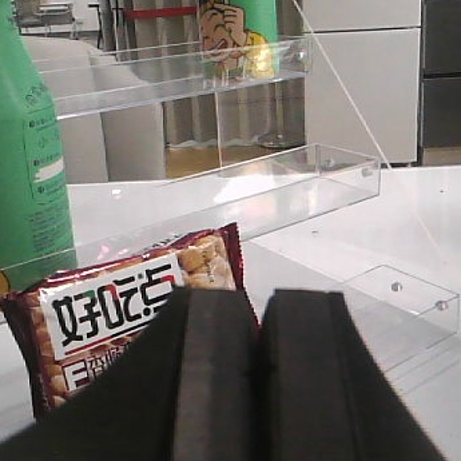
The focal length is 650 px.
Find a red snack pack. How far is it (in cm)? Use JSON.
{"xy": [72, 322], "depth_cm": 33.9}
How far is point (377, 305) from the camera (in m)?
0.56
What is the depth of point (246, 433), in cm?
7.8
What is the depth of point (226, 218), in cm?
43.7
